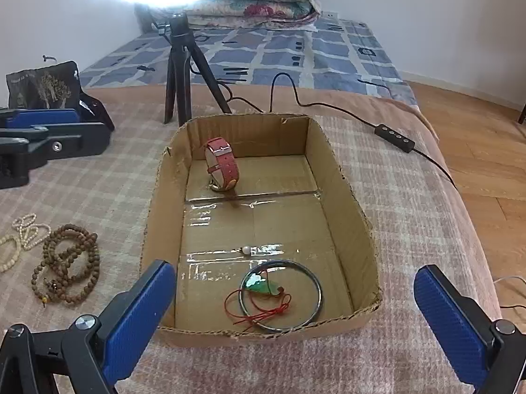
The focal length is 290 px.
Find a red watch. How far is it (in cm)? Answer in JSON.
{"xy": [222, 165], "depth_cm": 28.8}
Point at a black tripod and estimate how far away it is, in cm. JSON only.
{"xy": [180, 74], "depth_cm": 33.6}
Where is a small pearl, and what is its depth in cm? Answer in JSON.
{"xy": [246, 251], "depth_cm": 27.0}
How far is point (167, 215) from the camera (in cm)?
25.6
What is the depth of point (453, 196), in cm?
35.7
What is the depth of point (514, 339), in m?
0.05
